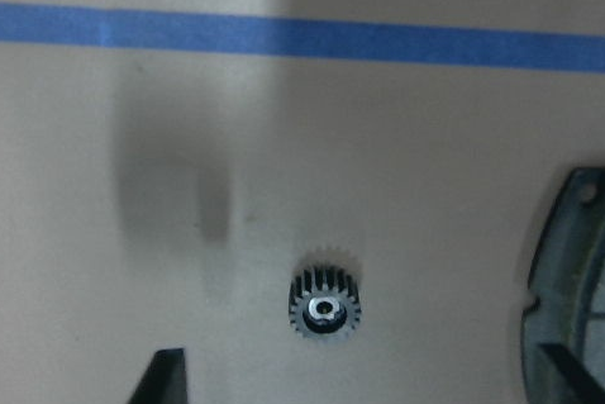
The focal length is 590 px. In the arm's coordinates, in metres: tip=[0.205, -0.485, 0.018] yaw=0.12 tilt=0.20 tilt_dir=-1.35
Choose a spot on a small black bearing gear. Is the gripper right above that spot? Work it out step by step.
Small black bearing gear: at (323, 300)
Where the gripper would land: (351, 326)
Error right in the image ≈ -0.008 m
Error up in the image ≈ 0.007 m
Image right, in the arm's axes = (cos(yaw), sin(yaw)) = (cos(0.12), sin(0.12)) = (0.993, 0.120)
Image up, in the arm's axes = (-sin(yaw), cos(yaw)) = (-0.120, 0.993)
Move = error right · image right + error up · image up = -0.008 · (0.993, 0.120) + 0.007 · (-0.120, 0.993) = (-0.009, 0.006) m
Goal = tip + move = (0.205, -0.485) + (-0.009, 0.006) = (0.196, -0.479) m
Length of the move = √((-0.009)² + 0.006²) = 0.011 m
Lined up (within 0.02 m)? 0.011 < 0.02, so yes
